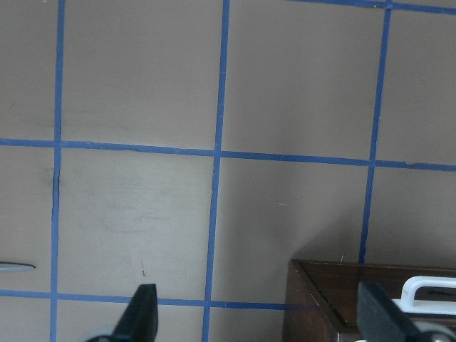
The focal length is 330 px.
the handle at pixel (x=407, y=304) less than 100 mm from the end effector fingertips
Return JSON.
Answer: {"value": false}
